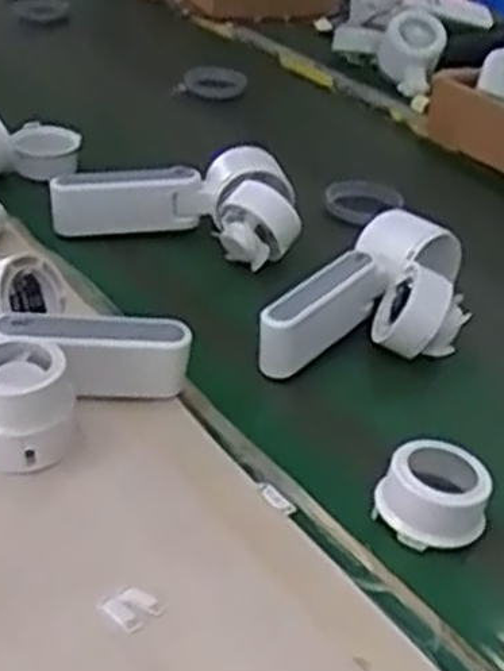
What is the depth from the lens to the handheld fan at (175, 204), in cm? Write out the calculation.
Opposite edges: (53, 229), (293, 188)
Physical span across the line of sight ≈ 17.5 cm
Span in pixels = sqrt((293 - 53)^2 + (229 - 188)^2) = 243 px
Focal length ≈ 1040 px
Depth = focal length * physical span / span in pixels = 1040 * 17.5 / 243 = 74.9 cm
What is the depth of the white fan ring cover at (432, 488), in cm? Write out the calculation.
Opposite edges: (372, 494), (492, 494)
Physical span across the line of sight ≈ 5.9 cm
Span in pixels = 492 - 372 = 120 px
Depth = focal length * physical span / span in pixels = 1040 * 5.9 / 120 = 51.1 cm
